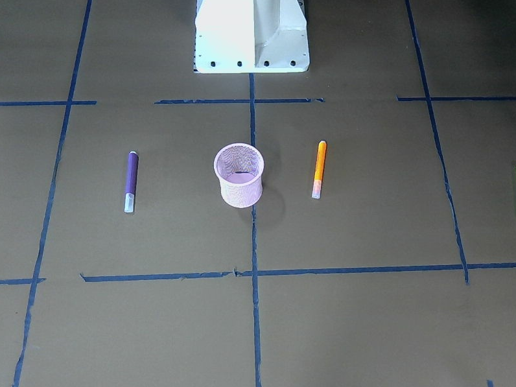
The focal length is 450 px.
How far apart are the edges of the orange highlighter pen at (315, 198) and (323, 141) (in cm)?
13.1
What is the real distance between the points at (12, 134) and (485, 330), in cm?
101.4
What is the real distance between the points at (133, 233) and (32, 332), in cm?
23.8
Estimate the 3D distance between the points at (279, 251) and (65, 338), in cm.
40.6
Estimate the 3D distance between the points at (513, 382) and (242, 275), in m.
0.512
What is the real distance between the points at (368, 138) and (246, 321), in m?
0.469
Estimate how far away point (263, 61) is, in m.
1.025
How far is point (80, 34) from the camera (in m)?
1.055
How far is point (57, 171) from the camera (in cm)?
90.8
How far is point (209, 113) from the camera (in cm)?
98.0
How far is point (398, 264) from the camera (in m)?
0.851
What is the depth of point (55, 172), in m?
0.908
